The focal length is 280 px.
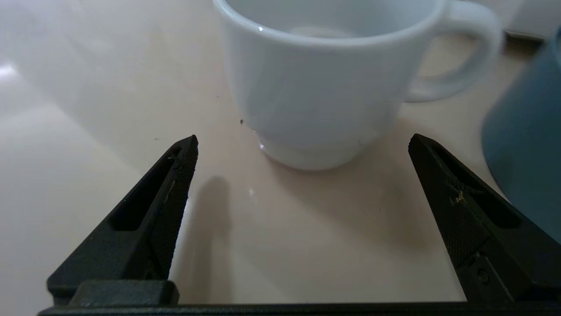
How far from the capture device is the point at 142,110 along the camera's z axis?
17.9 cm

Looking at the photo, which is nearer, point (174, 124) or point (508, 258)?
point (508, 258)

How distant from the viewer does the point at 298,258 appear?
0.398 ft

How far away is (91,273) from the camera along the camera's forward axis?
6.4cm

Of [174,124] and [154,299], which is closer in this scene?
[154,299]

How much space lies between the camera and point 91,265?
65 mm

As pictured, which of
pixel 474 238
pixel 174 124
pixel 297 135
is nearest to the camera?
pixel 474 238

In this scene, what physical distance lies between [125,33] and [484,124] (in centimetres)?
27.3

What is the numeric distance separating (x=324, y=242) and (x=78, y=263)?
9.0cm

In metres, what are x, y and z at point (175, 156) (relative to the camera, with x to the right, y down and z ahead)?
(-0.040, -0.001, 0.109)

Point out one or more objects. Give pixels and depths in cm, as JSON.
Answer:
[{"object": "cup", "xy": [316, 83], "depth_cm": 8.9}]

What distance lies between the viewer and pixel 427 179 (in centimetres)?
10.9

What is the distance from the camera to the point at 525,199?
0.121 m

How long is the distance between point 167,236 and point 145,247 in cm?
1.3

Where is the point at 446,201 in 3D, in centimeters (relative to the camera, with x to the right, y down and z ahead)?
(5.6, 1.5, 9.5)

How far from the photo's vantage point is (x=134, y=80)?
198 millimetres

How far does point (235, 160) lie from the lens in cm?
15.4

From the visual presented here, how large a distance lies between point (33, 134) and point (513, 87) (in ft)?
0.862
